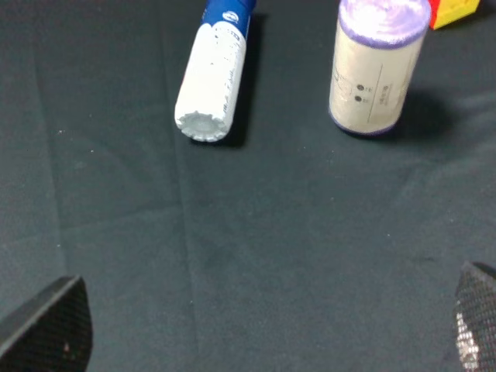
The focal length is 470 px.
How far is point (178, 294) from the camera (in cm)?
36.2
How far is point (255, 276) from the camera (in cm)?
36.6
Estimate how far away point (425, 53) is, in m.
0.476
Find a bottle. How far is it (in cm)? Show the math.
Pixel: (215, 73)
Edges: (187, 62), (241, 73)
Apparent size = √((241 - 187)² + (73 - 62)²) = 55 px
True size ≈ 5.0 cm
Depth = focal length · true size / apparent size = 470 · 5.0 / 55 = 42.7 cm
